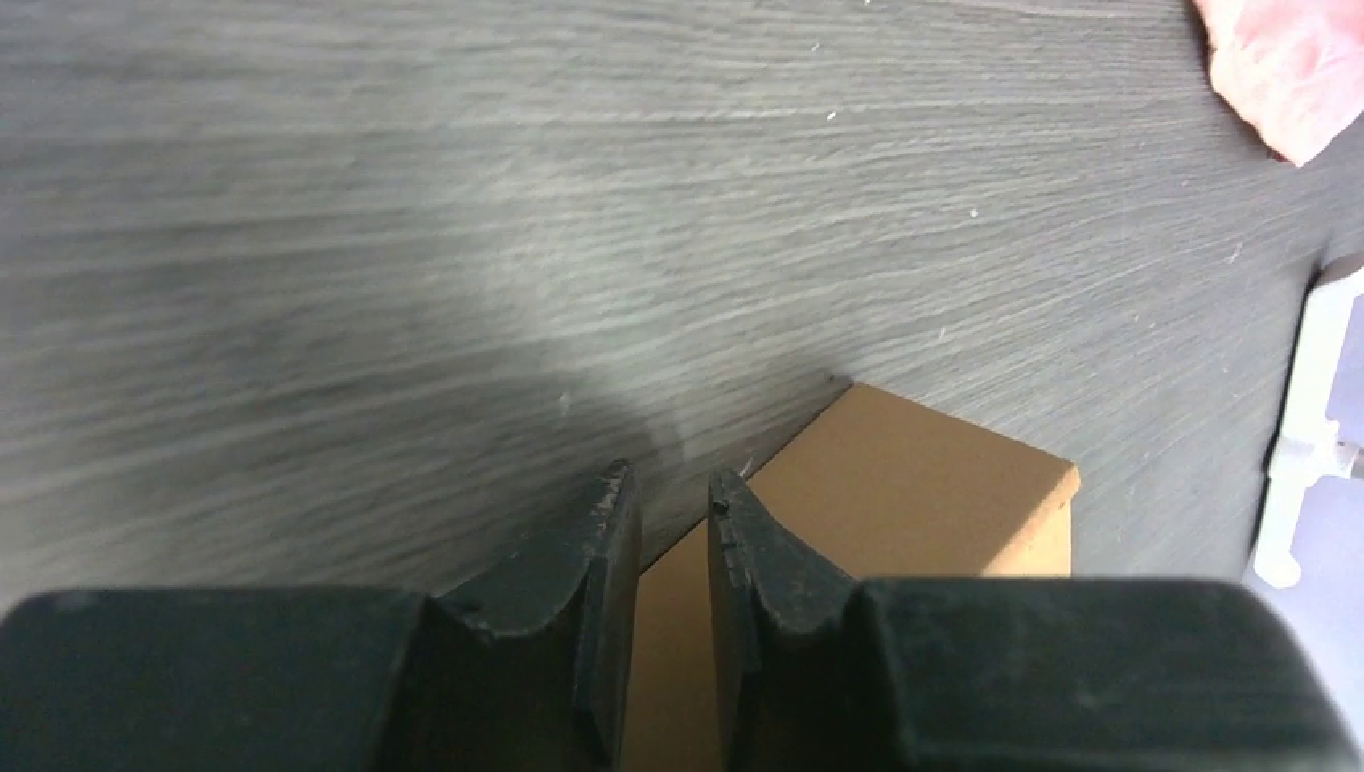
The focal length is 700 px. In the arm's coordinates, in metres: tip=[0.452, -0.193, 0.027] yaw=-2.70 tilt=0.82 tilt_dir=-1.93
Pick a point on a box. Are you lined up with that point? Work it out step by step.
Box: at (906, 491)
Going straight down, the gripper lands at: (647, 460)
Gap right in the image ≈ 0.042 m
Gap up in the image ≈ -0.004 m
Image right, in the arm's axes = (cos(yaw), sin(yaw)) = (cos(-2.70), sin(-2.70)) = (-0.904, -0.427)
Image up, in the arm's axes = (-sin(yaw), cos(yaw)) = (0.427, -0.904)
Move = gap right × image right + gap up × image up = 0.042 × (-0.904, -0.427) + (-0.004) × (0.427, -0.904) = (-0.040, -0.014) m
New position = tip + move = (0.452, -0.193) + (-0.040, -0.014) = (0.412, -0.207) m
Distance to move = √((-0.040)² + (-0.014)²) = 0.042 m
Lined up (within 0.02 m)? 0.042 ≥ 0.02, so no
